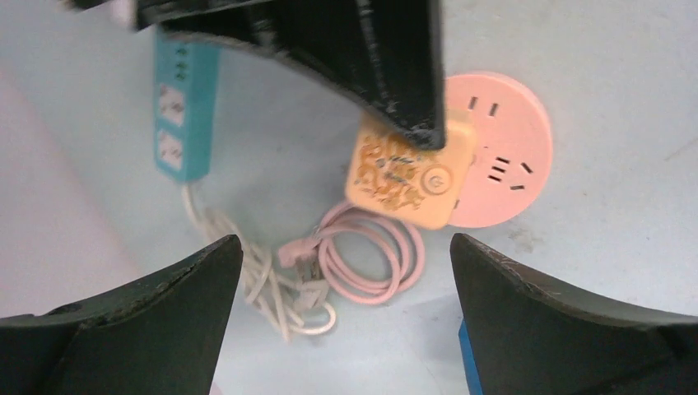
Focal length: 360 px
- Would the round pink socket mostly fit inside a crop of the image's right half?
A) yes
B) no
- A)
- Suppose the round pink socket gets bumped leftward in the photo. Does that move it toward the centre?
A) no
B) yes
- B)
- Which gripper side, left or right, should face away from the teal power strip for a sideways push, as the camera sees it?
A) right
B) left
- A)
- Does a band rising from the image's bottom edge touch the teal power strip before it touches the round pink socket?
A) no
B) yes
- A)
